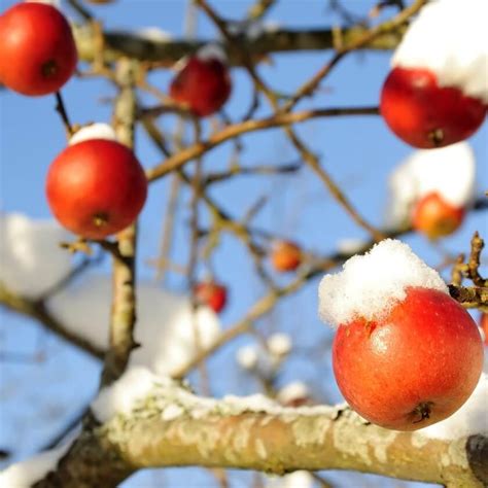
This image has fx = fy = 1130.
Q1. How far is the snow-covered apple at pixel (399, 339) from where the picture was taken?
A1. 52.0 centimetres.

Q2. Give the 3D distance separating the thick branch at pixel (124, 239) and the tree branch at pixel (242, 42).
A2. 31.9 centimetres.

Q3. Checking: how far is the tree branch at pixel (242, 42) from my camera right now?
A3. 108.7 centimetres.

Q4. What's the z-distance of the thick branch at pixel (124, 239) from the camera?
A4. 84.8 centimetres.

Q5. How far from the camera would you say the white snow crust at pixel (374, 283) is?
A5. 53.1 centimetres.

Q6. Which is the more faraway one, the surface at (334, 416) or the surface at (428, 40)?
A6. The surface at (428, 40).

